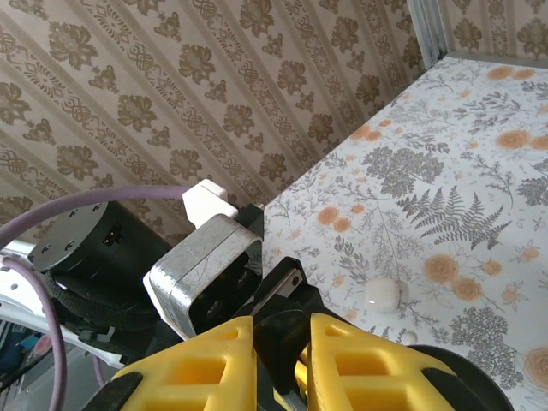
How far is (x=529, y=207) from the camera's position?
16.51 inches

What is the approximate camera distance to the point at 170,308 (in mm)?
127

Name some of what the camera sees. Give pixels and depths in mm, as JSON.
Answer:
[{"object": "earbud", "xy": [282, 338], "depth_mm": 83}]

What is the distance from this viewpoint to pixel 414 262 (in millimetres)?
454

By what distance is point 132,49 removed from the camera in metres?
0.558

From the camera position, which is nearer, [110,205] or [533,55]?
[110,205]

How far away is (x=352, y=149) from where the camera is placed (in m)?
0.684

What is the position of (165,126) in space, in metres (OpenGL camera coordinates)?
(-0.211, 0.150, -0.636)

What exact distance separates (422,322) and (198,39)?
57.0 centimetres

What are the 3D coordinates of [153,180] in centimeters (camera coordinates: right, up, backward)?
(-24.8, 5.0, -67.4)

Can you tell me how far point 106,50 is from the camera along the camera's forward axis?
54.5 cm

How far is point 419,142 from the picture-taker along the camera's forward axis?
59.6 centimetres

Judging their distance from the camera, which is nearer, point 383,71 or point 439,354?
point 439,354

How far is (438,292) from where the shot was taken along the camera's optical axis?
0.413 meters

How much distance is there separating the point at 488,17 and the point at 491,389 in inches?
29.22

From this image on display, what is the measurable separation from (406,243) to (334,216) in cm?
14.4

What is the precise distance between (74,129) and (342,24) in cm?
55.1

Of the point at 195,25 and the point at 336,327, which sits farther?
the point at 195,25
